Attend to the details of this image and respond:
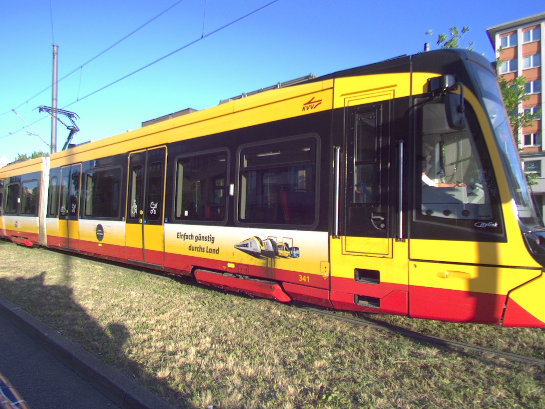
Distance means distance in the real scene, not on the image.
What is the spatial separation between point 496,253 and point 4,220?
16.8 meters

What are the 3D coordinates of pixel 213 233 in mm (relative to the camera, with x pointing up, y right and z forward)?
(-475, -999, 5657)

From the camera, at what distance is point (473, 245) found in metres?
3.53

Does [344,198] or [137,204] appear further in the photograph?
[137,204]

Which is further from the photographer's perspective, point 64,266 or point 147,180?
point 64,266

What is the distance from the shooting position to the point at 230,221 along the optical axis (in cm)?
536

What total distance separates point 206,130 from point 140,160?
2085 mm

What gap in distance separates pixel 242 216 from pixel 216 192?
173 inches

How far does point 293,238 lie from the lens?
4637mm

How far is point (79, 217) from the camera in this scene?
356 inches

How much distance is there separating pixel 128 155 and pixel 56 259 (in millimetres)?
4207

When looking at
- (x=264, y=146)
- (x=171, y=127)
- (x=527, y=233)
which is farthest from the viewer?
(x=171, y=127)

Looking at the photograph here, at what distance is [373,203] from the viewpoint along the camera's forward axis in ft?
13.4

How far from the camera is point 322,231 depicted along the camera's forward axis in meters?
4.37

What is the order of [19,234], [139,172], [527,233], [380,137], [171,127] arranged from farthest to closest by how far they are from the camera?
[19,234]
[139,172]
[171,127]
[380,137]
[527,233]

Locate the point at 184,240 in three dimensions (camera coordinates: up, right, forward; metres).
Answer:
(-0.64, -1.61, 6.13)

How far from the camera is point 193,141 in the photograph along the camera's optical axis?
620cm

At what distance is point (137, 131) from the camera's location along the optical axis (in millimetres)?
7412

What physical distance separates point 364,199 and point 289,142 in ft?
4.33

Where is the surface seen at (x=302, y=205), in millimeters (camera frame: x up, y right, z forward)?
(-10, 461, 5209)

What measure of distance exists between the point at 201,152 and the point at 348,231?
306cm

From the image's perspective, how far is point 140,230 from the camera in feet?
23.4

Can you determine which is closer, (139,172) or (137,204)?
(137,204)
